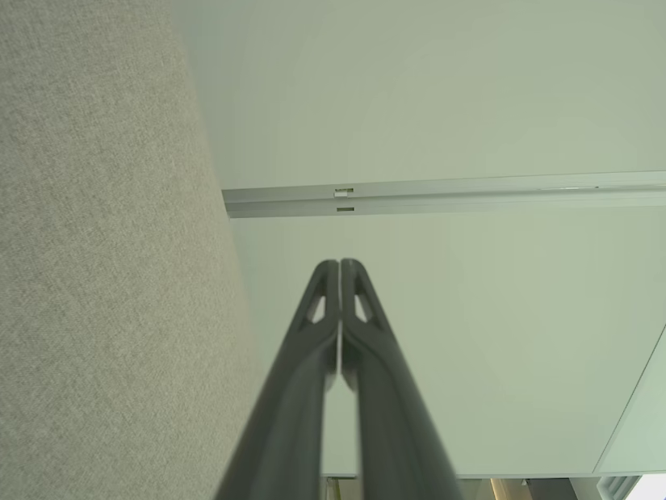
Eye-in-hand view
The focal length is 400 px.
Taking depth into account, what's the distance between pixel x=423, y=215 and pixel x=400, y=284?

0.155 metres

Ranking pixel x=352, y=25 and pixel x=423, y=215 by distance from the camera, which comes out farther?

pixel x=423, y=215

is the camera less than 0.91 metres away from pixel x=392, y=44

yes

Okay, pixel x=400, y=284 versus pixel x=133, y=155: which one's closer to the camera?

pixel x=133, y=155

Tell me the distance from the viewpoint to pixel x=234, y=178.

0.693 metres

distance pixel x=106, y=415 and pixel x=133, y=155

0.148 metres

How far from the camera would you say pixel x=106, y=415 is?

0.203 metres

